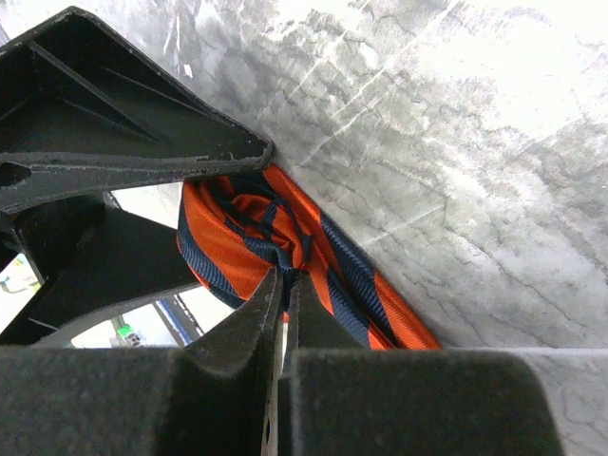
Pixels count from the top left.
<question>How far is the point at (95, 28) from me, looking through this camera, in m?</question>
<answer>I'd estimate 0.138 metres.</answer>
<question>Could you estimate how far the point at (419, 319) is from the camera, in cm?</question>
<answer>Maybe 13.0 centimetres.</answer>
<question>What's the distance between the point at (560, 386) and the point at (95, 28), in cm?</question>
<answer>17.5 centimetres</answer>
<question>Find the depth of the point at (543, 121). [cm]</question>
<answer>Around 7.8 centimetres.</answer>
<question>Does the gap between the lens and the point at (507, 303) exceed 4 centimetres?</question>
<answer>Yes</answer>
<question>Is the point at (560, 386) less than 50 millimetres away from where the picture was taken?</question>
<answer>No</answer>
